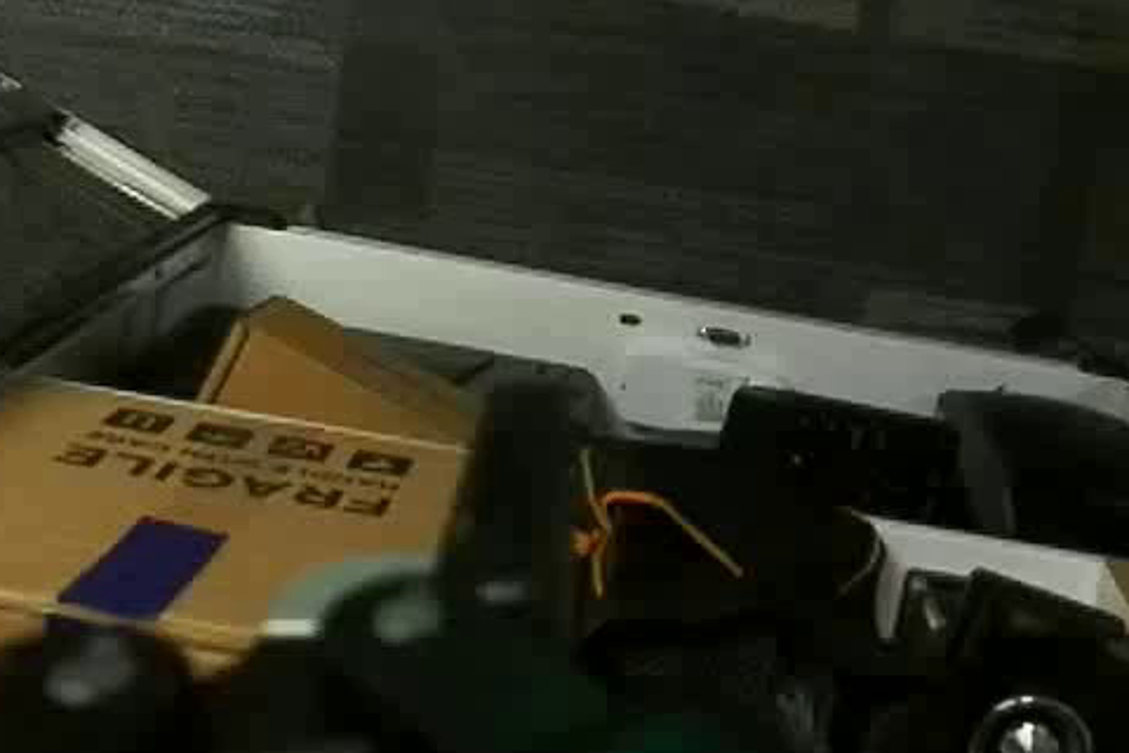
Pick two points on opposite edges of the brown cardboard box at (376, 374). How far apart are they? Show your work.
Actual size ≈ 13.5 cm
Edges: (221, 347), (462, 390)
Size in the image = √((462 − 221)² + (390 − 347)²) = 245 px
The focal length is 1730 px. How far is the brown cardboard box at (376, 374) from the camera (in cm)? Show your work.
Depth = focal length × actual size / size in the image = 1730 × 13.5 / 245 = 95.3 cm
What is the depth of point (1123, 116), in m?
1.20
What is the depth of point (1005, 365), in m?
1.06
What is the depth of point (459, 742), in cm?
10.1
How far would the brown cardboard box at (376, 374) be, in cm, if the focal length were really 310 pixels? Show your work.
Depth = focal length × actual size / size in the image = 310 × 13.5 / 245 = 17.1 cm
